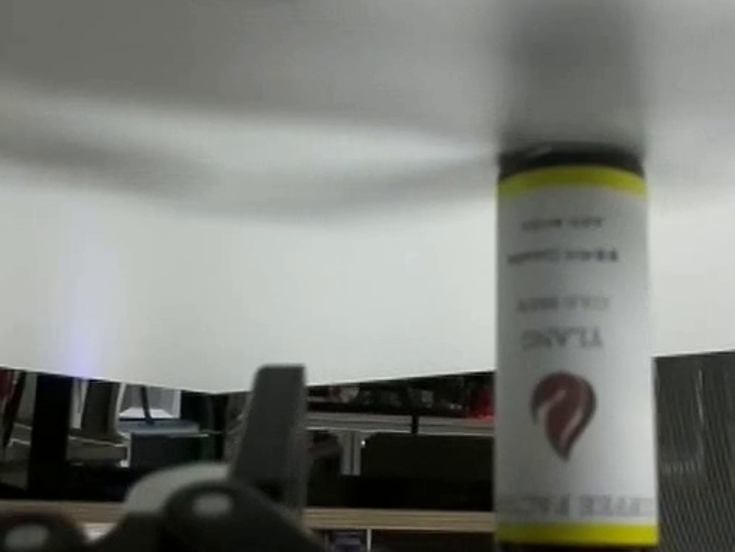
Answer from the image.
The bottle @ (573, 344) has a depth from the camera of 16.2 cm.
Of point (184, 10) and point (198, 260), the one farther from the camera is point (198, 260).
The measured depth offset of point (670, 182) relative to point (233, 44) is 4.9 cm.
